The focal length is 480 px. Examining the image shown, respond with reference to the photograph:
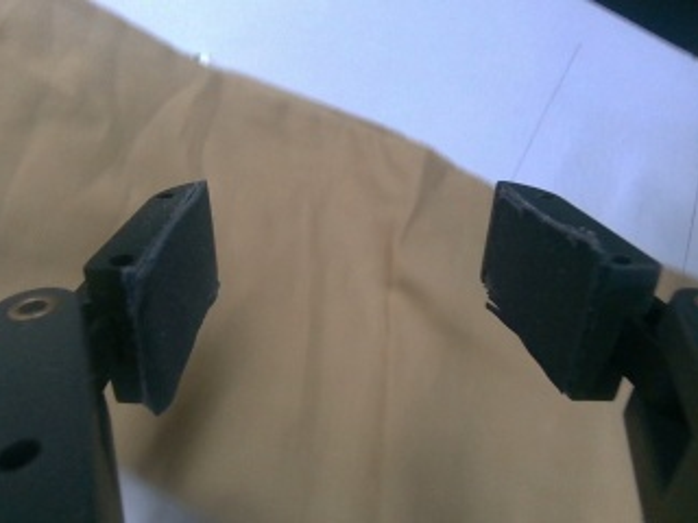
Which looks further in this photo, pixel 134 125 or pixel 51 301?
pixel 134 125

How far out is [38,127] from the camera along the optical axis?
175 mm

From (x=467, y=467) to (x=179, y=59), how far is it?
201mm

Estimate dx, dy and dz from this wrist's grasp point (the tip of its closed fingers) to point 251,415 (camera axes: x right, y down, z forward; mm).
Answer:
(-28, 52, 36)

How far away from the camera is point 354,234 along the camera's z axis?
0.186 m

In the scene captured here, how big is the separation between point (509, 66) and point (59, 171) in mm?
241

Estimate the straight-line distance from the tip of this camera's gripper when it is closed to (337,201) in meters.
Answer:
0.085

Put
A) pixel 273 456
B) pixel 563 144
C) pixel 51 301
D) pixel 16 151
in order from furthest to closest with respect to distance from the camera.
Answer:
1. pixel 563 144
2. pixel 16 151
3. pixel 273 456
4. pixel 51 301

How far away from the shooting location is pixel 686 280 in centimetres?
23.5

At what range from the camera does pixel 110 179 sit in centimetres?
17.1

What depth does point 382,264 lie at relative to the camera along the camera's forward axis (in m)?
0.185

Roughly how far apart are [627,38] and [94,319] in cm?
38.2

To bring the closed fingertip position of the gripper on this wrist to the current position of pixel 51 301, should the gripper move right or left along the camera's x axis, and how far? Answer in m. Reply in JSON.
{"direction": "left", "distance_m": 0.045}

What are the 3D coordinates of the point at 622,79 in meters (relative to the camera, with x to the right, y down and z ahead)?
(0.171, -0.114, 0.306)

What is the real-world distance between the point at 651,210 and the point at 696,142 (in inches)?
3.12

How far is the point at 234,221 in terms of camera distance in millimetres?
174

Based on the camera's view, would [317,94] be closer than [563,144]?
Yes

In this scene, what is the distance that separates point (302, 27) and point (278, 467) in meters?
0.209

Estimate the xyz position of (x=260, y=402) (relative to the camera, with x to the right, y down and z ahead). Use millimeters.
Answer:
(-28, 44, 146)

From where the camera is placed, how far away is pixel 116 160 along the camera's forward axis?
0.176 meters

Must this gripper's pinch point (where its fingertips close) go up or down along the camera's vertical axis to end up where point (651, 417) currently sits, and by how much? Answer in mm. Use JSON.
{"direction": "down", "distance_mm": 29}

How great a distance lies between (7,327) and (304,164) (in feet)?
0.465

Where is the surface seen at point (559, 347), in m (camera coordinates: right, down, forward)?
(0.039, 0.016, 0.090)

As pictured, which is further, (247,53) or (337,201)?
(247,53)

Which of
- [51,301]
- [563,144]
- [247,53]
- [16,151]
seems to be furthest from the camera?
[563,144]

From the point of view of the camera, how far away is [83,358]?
0.062 meters

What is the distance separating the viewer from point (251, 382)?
148 millimetres
